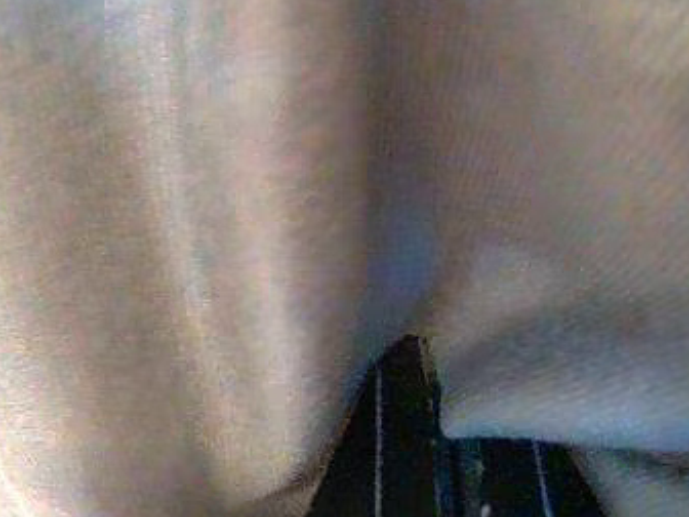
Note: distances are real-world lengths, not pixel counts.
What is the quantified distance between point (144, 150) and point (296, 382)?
26 mm

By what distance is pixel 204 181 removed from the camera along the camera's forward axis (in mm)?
73

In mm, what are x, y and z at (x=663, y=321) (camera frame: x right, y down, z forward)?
(28, 5, 71)

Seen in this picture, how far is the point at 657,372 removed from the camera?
0.239 feet

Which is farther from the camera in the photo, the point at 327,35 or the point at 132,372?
the point at 132,372

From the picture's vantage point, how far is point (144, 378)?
0.297 feet

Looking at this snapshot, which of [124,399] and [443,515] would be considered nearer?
[443,515]

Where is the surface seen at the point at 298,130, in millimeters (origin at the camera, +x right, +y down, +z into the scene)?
(-4, -10, 65)

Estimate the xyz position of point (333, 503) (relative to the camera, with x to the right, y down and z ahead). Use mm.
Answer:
(-1, 22, 75)

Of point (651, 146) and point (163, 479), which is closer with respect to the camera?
point (651, 146)

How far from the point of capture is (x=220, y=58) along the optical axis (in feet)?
0.211

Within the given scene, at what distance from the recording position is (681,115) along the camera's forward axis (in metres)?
0.060

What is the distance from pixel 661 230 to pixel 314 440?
0.127 ft

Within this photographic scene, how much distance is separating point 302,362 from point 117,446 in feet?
0.096

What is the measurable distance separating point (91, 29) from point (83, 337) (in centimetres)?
3.4

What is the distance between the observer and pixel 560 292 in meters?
0.074

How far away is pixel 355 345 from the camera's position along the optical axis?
0.262 ft

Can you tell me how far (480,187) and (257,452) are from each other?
38 millimetres

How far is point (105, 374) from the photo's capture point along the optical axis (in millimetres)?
91

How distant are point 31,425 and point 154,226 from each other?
0.032m

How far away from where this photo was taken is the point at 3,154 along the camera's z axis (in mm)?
77
